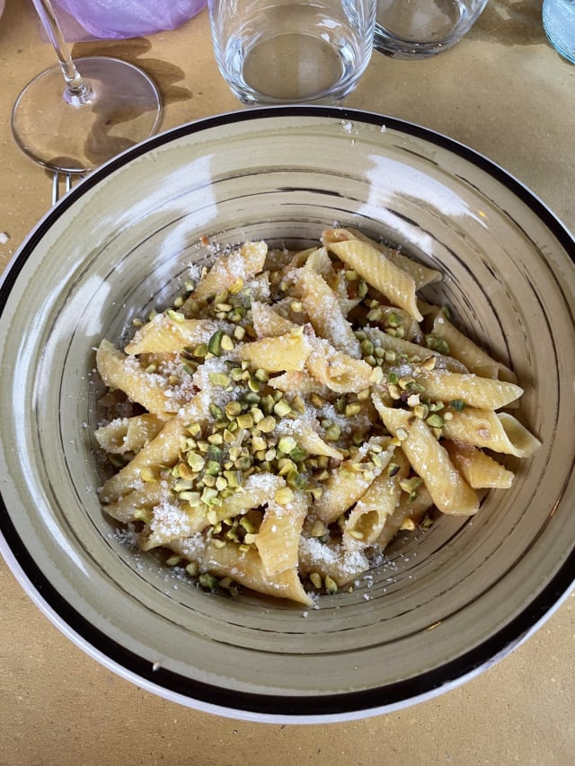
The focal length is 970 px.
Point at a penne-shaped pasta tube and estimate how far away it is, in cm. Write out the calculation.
Position in the image: (429, 461)
Endpoints: (376, 391), (471, 515)
Size in the image = √((471 − 376)² + (515 − 391)²) = 156 px
True size ≈ 5.8 cm
Distance = focal length × true size / size in the image = 970 × 5.8 / 156 = 36.1 cm
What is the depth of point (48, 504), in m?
0.339
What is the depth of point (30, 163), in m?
0.466
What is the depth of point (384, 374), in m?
0.375
